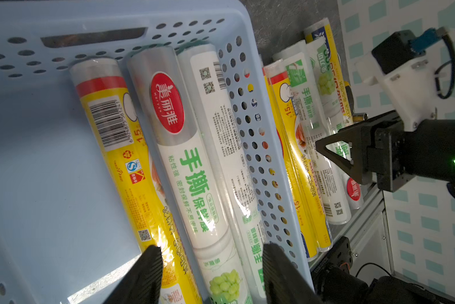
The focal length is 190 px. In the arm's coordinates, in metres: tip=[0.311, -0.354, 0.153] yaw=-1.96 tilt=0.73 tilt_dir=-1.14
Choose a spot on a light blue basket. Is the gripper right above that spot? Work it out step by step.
Light blue basket: at (17, 160)
Going straight down, the gripper lands at: (153, 209)
Gap right in the picture ≈ -0.102 m
Gap up in the picture ≈ 0.043 m
Picture right, in the arm's axes = (cos(yaw), sin(yaw)) = (cos(-1.96), sin(-1.96)) = (-0.379, -0.925)
Picture up, in the arm's axes = (-sin(yaw), cos(yaw)) = (0.925, -0.379)
Move = gap right × picture right + gap up × picture up = -0.102 × (-0.379, -0.925) + 0.043 × (0.925, -0.379) = (0.078, 0.078) m
New position = tip + move = (0.311, -0.354) + (0.078, 0.078) = (0.389, -0.276) m
Distance to move = √(0.078² + 0.078²) = 0.110 m
Lined up (within 0.02 m)? 0.110 ≥ 0.02, so no
